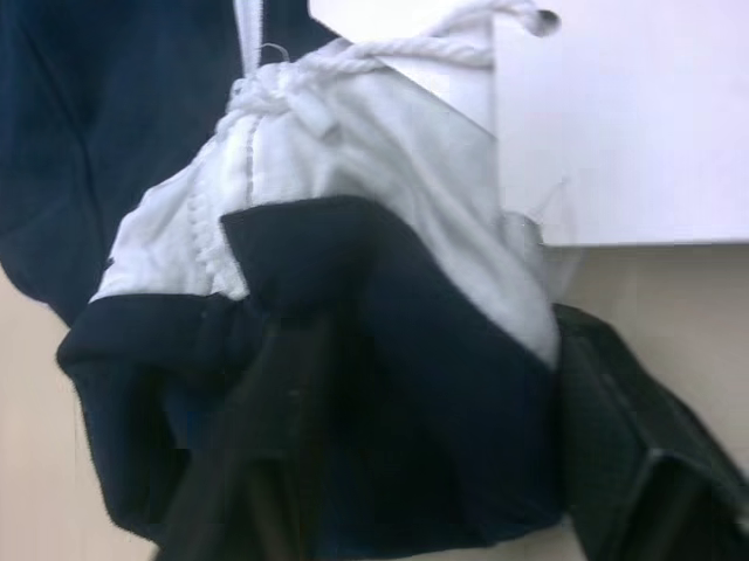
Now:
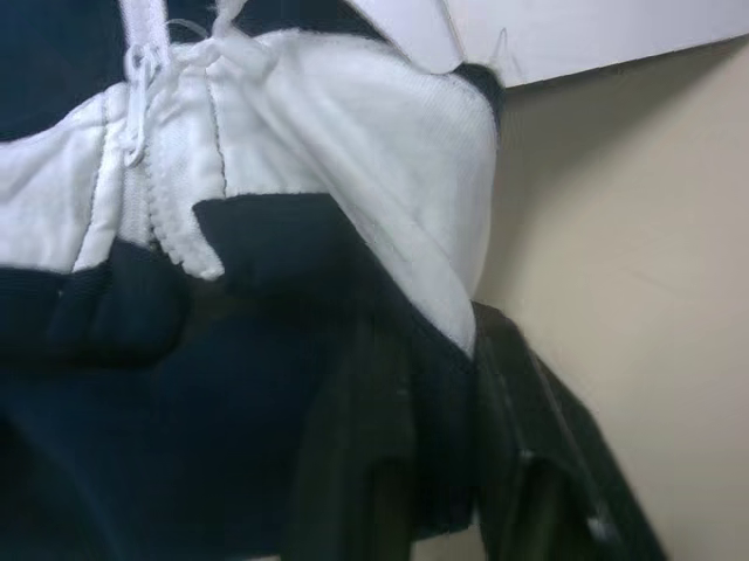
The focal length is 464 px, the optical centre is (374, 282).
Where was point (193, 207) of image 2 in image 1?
moved
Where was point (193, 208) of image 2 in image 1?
moved
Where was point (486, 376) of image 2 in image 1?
on the gripper
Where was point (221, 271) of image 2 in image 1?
moved
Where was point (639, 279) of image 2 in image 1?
out of view
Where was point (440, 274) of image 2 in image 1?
moved
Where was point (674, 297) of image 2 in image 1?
out of view
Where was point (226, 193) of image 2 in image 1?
moved
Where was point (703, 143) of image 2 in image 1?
out of view
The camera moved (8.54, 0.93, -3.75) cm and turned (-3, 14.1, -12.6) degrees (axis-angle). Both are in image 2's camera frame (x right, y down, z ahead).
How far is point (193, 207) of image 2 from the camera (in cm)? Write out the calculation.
Match in image 1: it moved, so can't triangulate
Estimated depth ~ 10.2 cm
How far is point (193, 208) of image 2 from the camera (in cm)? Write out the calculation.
Match in image 1: it moved, so can't triangulate
Estimated depth ~ 10.2 cm
